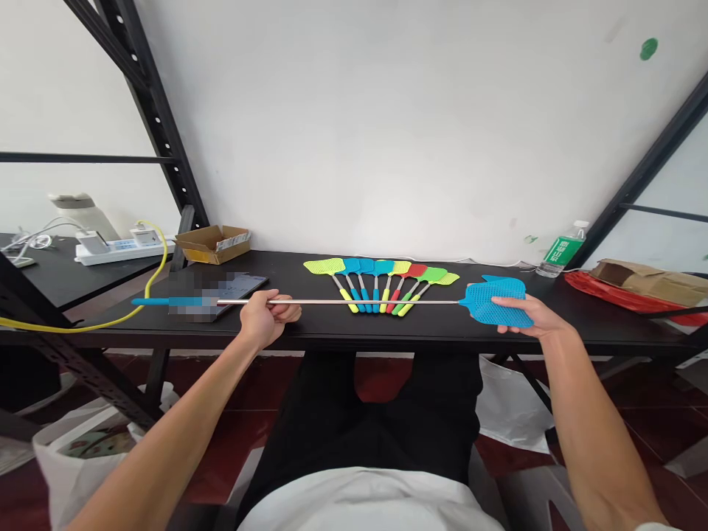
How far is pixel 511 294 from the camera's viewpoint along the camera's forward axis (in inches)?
13.78

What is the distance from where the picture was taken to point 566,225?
0.63 meters

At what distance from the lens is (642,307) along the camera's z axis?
453mm

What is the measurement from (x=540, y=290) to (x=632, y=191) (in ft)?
1.38

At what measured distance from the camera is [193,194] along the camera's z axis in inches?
26.41

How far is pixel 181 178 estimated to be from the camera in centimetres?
65.1

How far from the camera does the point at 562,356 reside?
0.29m

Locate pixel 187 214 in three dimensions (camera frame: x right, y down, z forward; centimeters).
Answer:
(-41.0, -17.3, 67.6)

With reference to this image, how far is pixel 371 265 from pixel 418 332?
30.6cm

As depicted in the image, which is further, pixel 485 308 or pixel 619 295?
pixel 619 295

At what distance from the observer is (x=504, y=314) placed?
33.6 centimetres

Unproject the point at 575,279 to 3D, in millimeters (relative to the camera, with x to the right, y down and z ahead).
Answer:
(637, 51, 578)

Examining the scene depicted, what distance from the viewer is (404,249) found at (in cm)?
72.7

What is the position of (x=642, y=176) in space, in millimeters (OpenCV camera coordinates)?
(736, -303, 487)

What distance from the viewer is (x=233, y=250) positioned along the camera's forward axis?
26.94 inches

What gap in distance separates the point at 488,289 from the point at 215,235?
0.71 meters

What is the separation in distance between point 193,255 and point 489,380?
1.31 meters

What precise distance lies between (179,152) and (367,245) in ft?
1.68

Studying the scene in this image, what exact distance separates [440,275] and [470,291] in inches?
9.75
